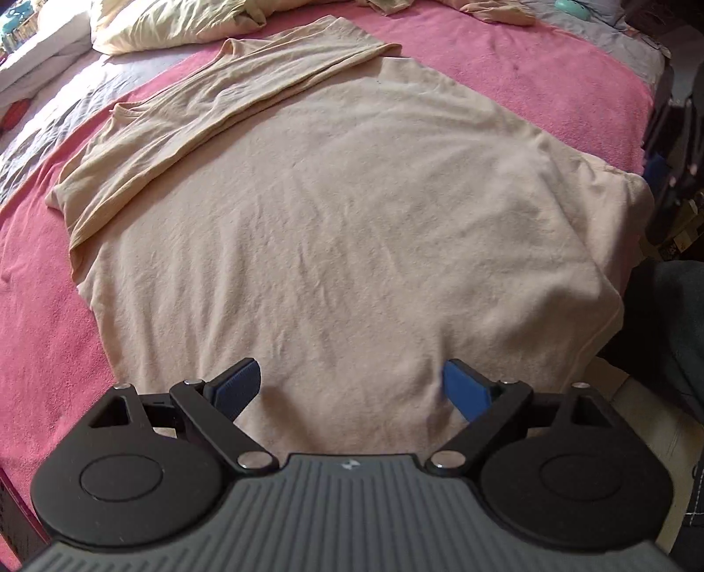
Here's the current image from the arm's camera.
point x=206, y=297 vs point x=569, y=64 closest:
Point x=206, y=297.
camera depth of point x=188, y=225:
0.204 meters.
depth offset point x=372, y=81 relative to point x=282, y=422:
0.114 meters.
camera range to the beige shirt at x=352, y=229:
0.191 meters.
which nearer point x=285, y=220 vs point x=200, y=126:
Point x=285, y=220.
